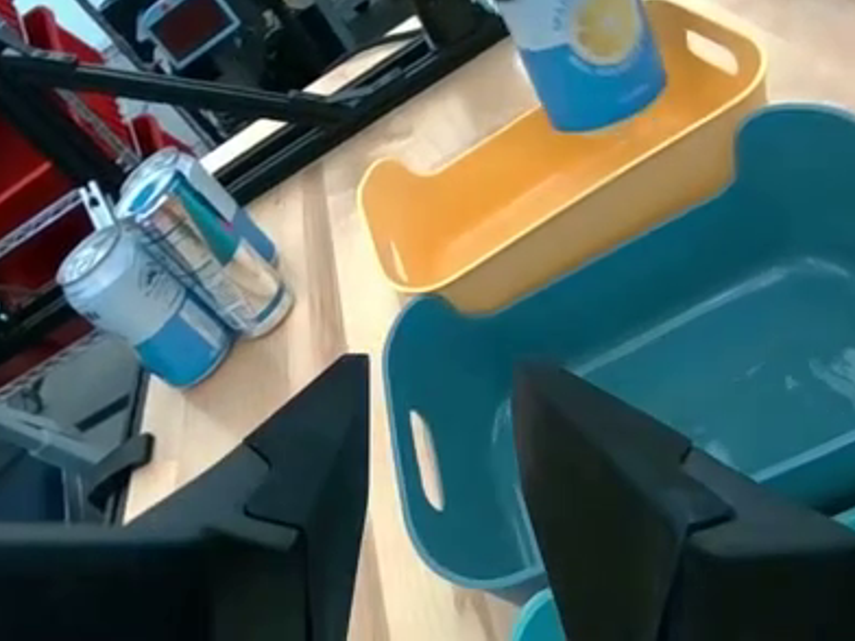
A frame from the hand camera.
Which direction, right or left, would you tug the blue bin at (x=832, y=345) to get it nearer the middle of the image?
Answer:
left
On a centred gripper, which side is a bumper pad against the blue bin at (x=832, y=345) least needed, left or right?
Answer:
left
